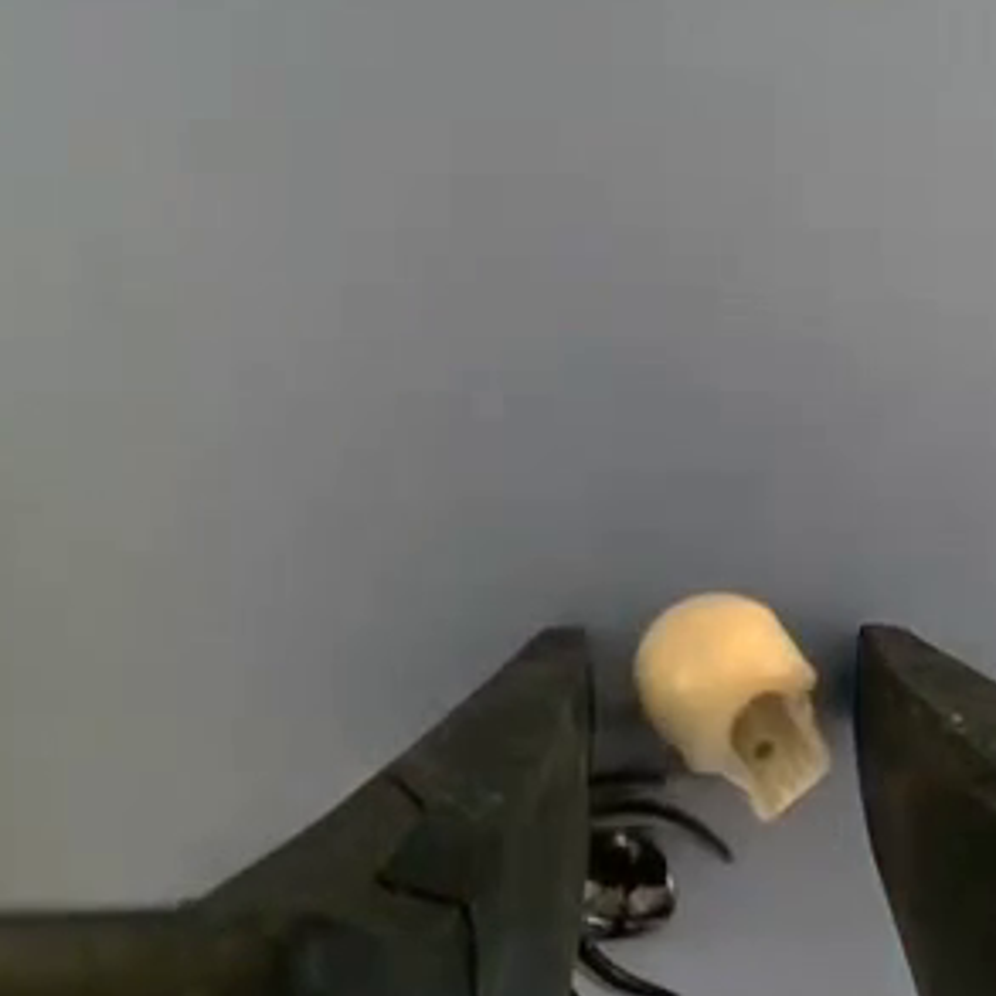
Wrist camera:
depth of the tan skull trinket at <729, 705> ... 4.0 in
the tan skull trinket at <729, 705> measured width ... 0.8 in
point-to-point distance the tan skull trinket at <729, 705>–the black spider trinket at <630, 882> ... 1.1 in
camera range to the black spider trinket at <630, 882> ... 4.6 in
